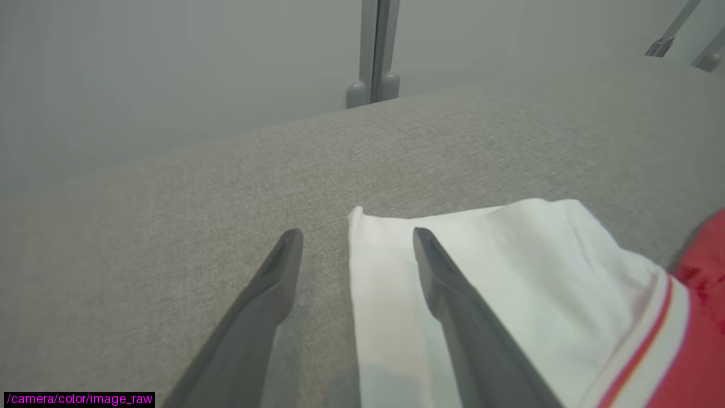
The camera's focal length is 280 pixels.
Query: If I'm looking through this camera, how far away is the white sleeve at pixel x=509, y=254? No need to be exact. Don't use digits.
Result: Five inches
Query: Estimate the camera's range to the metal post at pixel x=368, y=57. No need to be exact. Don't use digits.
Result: Eighteen inches
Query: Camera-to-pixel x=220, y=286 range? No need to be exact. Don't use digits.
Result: Five inches
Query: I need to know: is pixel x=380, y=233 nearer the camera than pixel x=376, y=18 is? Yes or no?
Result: Yes
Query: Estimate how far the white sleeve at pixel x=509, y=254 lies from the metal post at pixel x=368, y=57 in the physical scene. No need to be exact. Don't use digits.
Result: Eighteen inches
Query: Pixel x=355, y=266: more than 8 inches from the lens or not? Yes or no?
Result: No
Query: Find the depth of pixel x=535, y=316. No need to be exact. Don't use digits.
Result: Four inches
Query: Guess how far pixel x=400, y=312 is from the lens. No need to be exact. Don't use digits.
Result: Four inches
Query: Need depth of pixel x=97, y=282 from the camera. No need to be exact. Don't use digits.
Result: Five inches
